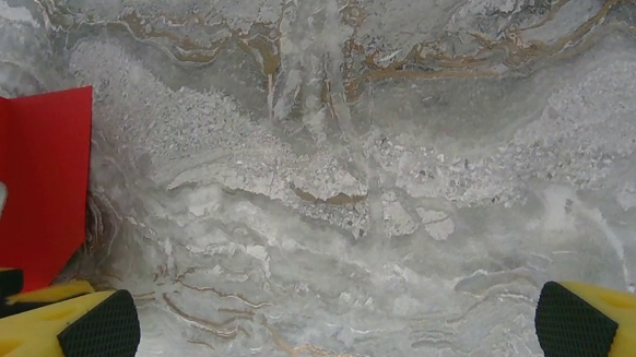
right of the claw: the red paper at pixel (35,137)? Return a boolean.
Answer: False
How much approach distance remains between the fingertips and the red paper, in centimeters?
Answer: 19.6 cm
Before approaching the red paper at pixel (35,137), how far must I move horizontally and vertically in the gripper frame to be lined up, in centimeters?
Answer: 20.3 cm to the left and 4.6 cm down
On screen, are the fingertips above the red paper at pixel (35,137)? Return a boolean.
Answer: False
